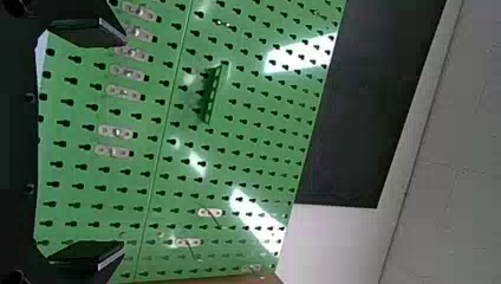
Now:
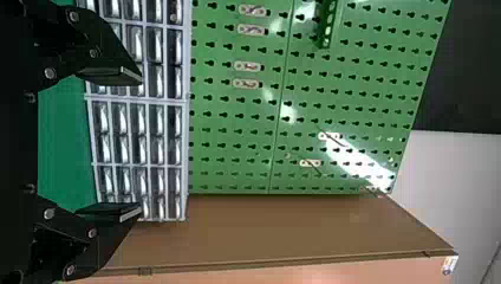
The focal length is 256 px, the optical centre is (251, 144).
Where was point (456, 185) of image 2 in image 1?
[335, 254]
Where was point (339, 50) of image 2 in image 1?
[223, 126]
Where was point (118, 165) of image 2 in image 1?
out of view
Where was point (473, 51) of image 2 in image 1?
[341, 136]
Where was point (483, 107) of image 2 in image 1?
[352, 183]
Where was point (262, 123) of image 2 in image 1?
[131, 197]
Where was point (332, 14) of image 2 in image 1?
[214, 92]
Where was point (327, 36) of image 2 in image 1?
[209, 111]
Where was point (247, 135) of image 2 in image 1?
[109, 211]
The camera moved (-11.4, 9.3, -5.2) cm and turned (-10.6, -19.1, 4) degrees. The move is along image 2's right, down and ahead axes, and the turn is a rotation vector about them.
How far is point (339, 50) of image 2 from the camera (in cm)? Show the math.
Same point in image 1: (223, 126)
Lens distortion: small
Without the rotation = (223, 126) rotated by (10.6, 19.1, -4) degrees = (307, 75)
Parallax in x = 307 - 339 = -32 px
Pixels from centre = 307 - 251 = 56 px
Depth = (focal length * move right - pixels from centre * move ahead) / parallax = (256 * (-11.4) - 56 * (-5.2)) / (-32) = (-2918.4 - (-291.2)) / (-32) = -2627.2 / (-32) = 82.1 cm
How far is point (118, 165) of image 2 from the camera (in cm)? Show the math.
Same point in image 1: out of view, so can't triangulate
Depth by eye ≈ 66.6 cm
